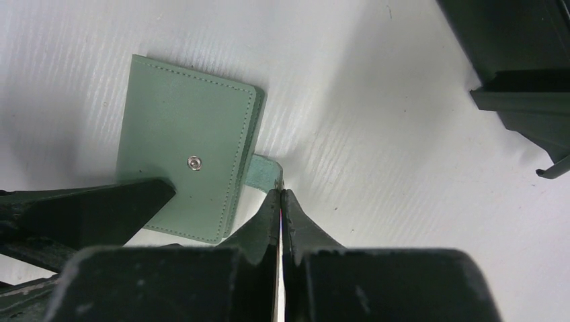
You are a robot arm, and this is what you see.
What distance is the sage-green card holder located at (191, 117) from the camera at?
17.5 cm
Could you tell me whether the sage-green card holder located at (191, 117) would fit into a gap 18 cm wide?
yes
